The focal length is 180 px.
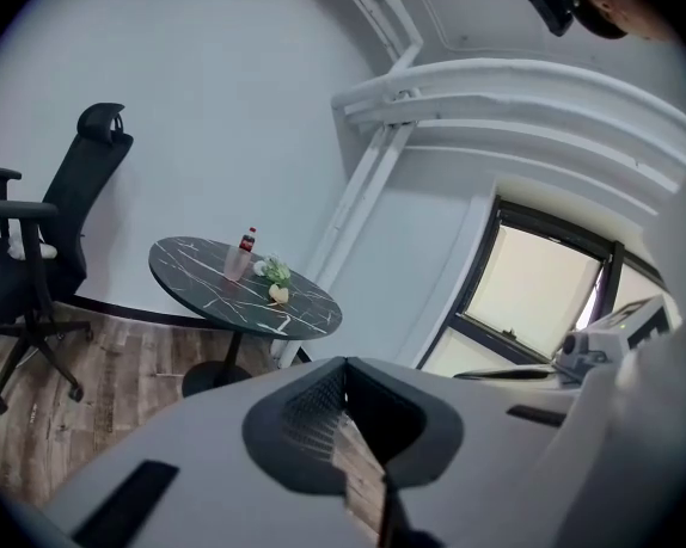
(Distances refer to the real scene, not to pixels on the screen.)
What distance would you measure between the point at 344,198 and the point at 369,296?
2.238 ft

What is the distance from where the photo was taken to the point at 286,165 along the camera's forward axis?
43.72 inches

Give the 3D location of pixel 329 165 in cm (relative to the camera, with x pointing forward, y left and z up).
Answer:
(132.5, 10.9, 88.6)

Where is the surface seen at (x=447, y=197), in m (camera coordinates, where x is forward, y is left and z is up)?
(0.962, -0.640, 0.464)

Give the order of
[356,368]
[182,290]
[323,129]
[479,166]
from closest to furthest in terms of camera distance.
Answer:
[356,368] → [182,290] → [479,166] → [323,129]

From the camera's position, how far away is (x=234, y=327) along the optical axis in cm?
34.8

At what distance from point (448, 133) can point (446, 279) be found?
3.372 ft

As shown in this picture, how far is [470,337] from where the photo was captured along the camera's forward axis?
3.204 ft

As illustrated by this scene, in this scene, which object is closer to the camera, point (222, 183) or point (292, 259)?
point (222, 183)

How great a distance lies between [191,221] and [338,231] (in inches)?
36.44

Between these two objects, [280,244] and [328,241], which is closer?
[328,241]

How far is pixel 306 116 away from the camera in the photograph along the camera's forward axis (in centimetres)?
102.4

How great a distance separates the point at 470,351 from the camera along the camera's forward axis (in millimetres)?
989

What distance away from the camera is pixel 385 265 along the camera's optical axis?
112.0 cm

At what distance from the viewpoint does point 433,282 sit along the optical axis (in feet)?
3.02

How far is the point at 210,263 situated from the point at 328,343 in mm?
944

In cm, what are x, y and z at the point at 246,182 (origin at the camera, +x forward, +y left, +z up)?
(98.9, 61.4, 58.9)

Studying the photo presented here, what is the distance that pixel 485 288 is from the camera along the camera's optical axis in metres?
1.14

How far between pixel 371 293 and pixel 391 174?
0.92 metres

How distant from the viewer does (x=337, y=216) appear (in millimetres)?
1181

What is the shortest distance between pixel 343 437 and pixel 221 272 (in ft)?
3.51

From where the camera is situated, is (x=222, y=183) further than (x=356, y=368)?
Yes

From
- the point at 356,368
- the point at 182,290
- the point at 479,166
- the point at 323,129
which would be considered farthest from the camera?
the point at 323,129
